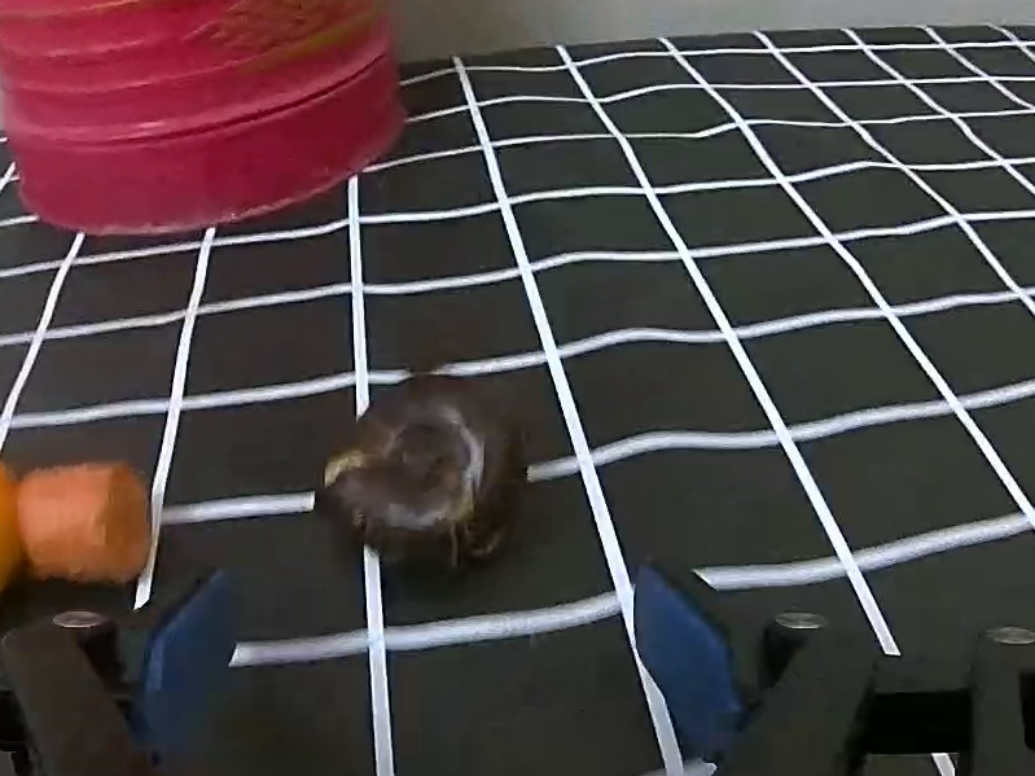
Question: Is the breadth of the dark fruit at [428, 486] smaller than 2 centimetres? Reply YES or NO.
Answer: NO

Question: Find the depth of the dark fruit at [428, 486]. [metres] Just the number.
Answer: 0.178

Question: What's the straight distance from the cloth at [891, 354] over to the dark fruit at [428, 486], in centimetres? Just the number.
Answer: 12.9

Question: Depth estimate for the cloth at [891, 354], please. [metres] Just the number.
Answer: 0.227

